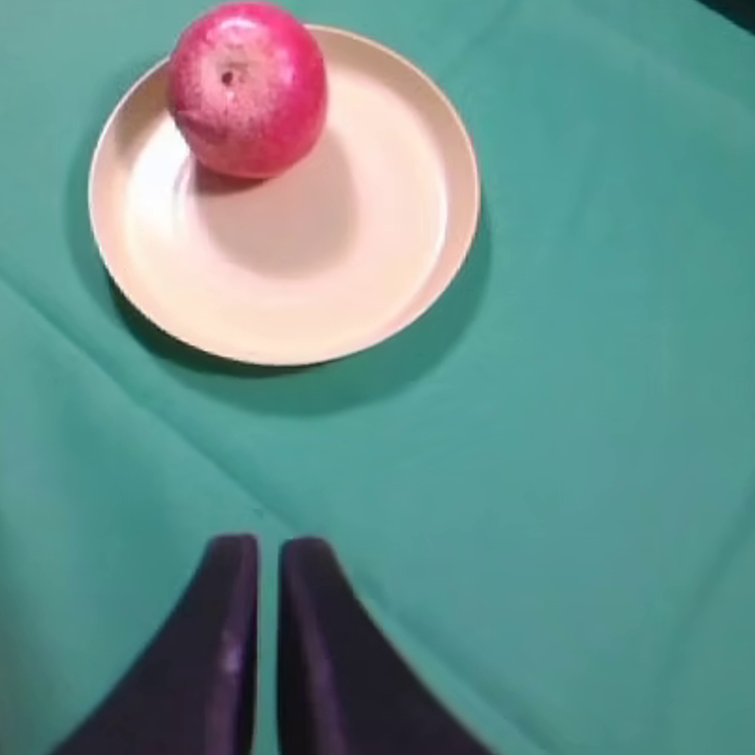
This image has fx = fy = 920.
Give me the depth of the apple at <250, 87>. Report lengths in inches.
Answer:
15.6 inches
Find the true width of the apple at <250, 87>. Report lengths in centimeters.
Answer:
7.0 centimeters
